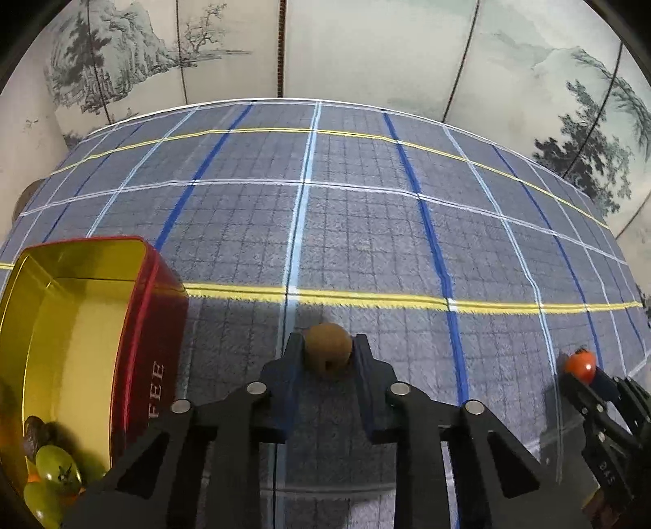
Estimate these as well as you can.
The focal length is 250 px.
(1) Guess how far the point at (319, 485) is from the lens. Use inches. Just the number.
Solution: 3.5
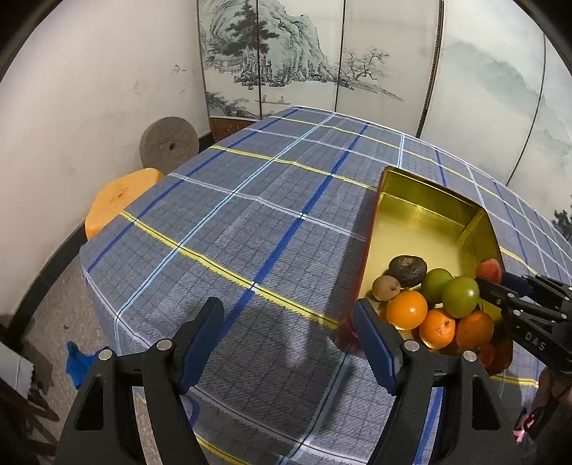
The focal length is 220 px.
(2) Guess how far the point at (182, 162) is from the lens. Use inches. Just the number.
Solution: 54.3
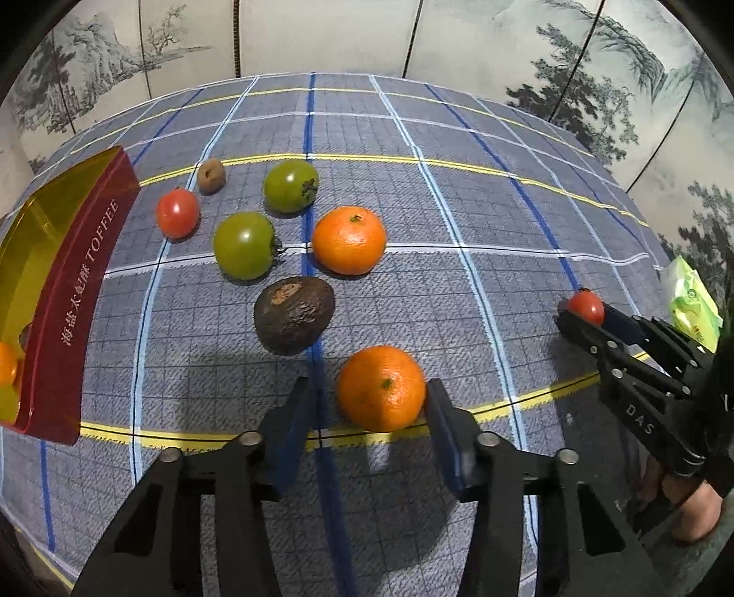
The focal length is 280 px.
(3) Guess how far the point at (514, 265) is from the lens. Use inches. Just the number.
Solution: 7.3
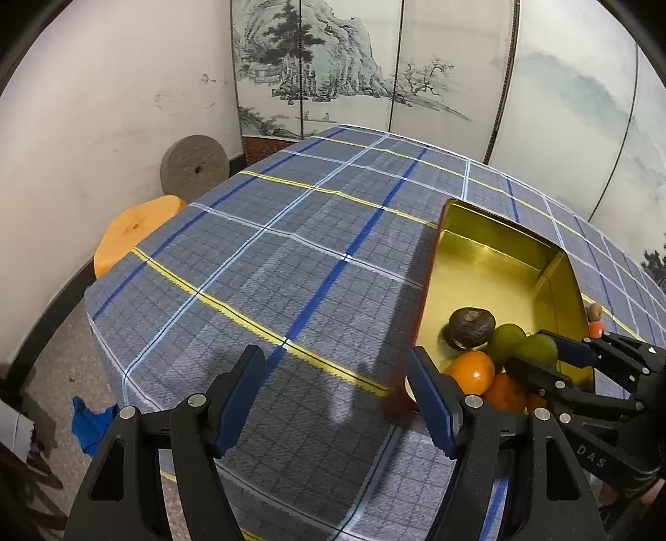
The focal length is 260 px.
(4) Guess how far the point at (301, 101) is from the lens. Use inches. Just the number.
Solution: 43.3
